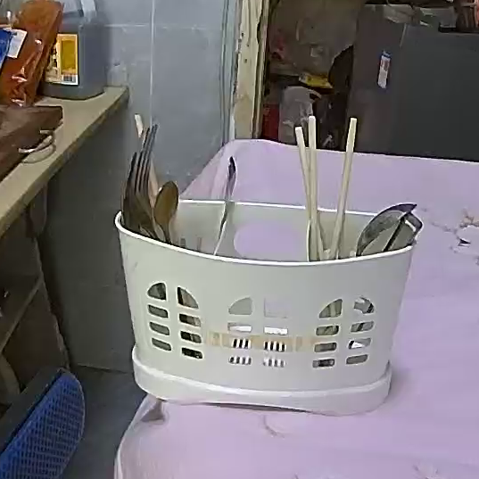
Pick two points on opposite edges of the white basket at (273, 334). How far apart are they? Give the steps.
Actual size ≈ 17.4 cm
Opposite edges: (128, 295), (398, 318)
Size in the image = √((398 - 128)² + (318 - 295)²) = 271 px
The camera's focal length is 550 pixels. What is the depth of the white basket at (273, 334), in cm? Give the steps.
Distance from the camera = focal length × actual size / size in the image = 550 × 17.4 / 271 = 35.3 cm
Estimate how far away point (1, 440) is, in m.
0.08
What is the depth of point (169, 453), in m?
0.31
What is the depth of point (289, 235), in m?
0.38
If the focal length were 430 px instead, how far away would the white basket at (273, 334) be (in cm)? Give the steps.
Distance from the camera = focal length × actual size / size in the image = 430 × 17.4 / 271 = 27.6 cm
